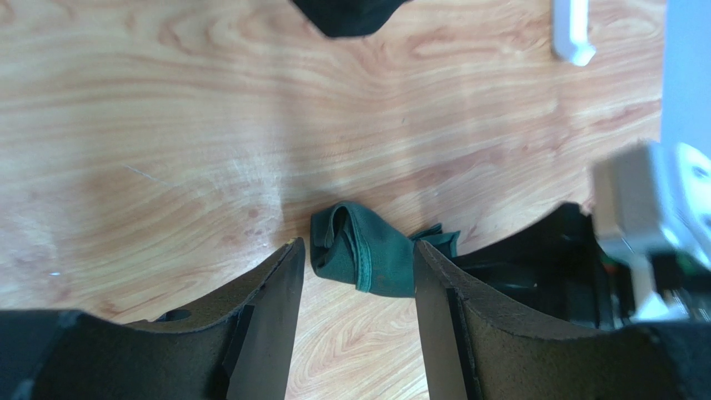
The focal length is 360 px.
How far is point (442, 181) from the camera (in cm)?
28.6
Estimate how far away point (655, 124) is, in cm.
57.0
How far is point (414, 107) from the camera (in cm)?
26.0
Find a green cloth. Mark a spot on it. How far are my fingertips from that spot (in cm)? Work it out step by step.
Where the fingertips would meet: at (358, 249), depth ≈ 14.9 cm
Green cloth: at (361, 250), depth ≈ 20.4 cm
Forward = object depth - fingertip depth = 20.4 - 14.9 = 5.5 cm
Right of the fingertips ≈ 0.2 cm
Down from the fingertips ≈ 0.8 cm
Straight-line distance = sqrt(forward^2 + right^2 + down^2) = sqrt(5.5^2 + 0.2^2 + 0.8^2) = 5.6 cm
